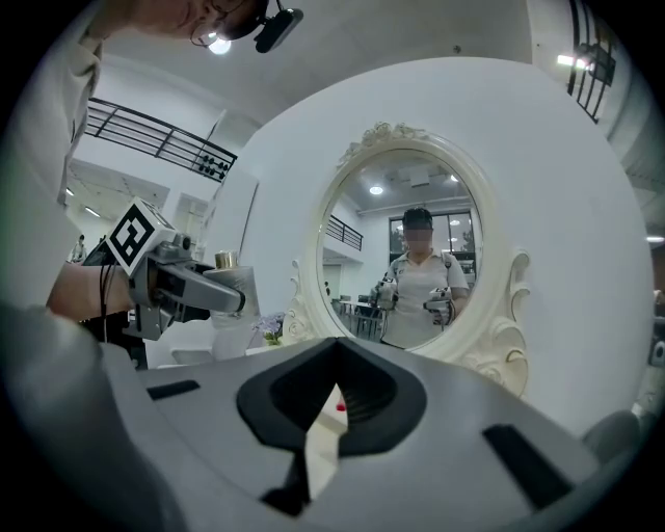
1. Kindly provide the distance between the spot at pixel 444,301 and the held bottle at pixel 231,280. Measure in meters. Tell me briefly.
The spot at pixel 444,301 and the held bottle at pixel 231,280 are 0.38 meters apart.
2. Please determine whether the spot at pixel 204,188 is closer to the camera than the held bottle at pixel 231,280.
no
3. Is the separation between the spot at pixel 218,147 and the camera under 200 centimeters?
no
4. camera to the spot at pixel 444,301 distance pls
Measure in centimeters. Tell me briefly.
The spot at pixel 444,301 lies at roughly 29 centimeters from the camera.
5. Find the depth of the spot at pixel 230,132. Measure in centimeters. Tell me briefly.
The z-distance from the camera to the spot at pixel 230,132 is 303 centimeters.
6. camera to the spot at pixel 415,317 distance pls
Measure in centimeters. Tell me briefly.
The camera is separated from the spot at pixel 415,317 by 32 centimeters.
